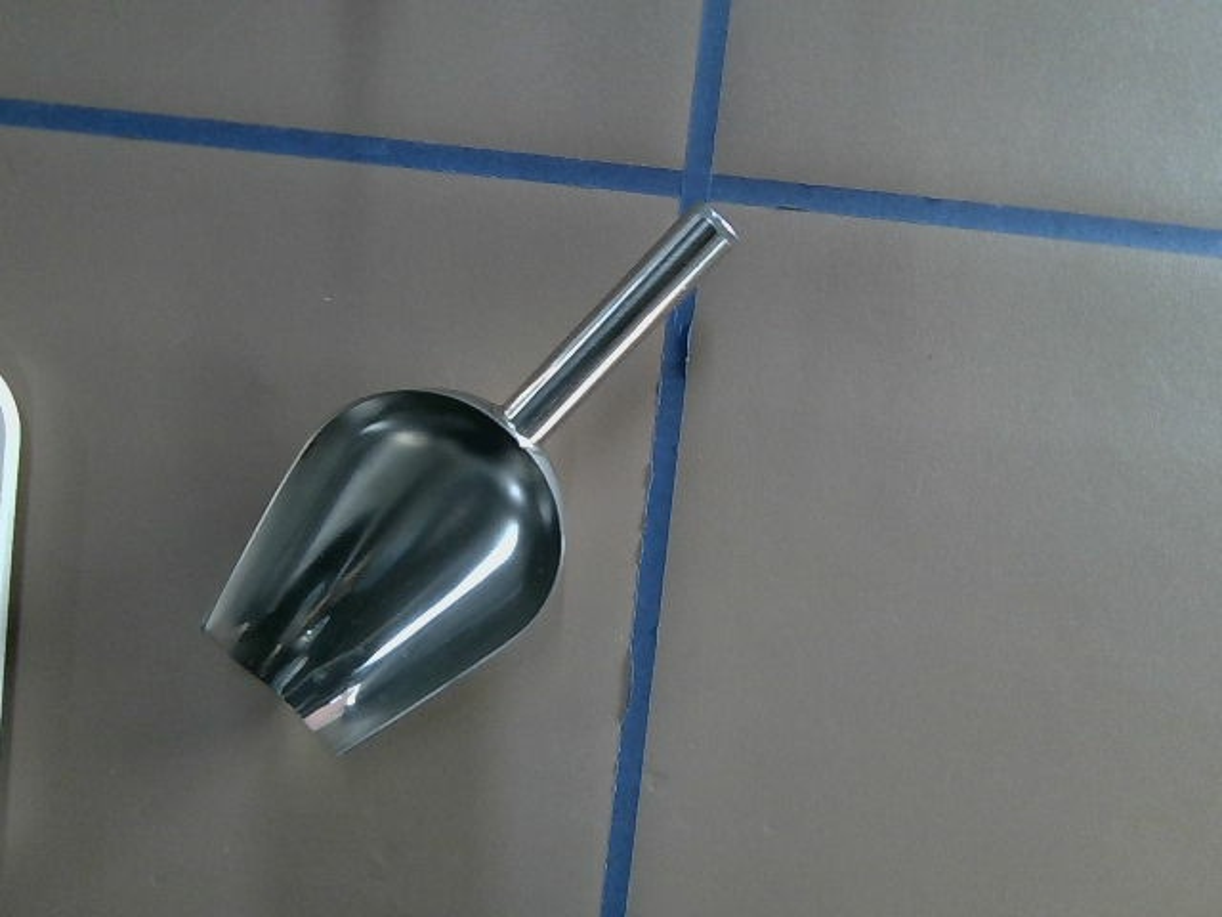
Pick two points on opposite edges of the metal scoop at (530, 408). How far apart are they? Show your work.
Actual span ≈ 23.4 cm
Endpoints: (275, 690), (711, 209)
Apparent span = √((711 - 275)² + (690 - 209)²) = 649 px
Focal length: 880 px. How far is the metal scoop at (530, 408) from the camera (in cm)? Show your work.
Distance = focal length · actual span / apparent span = 880 · 23.4 / 649 = 31.7 cm
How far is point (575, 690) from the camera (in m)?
0.345
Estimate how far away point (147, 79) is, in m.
0.328
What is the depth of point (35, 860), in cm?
34.9
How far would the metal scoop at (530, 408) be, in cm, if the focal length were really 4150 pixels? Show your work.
Distance = focal length · actual span / apparent span = 4150 · 23.4 / 649 = 149.6 cm
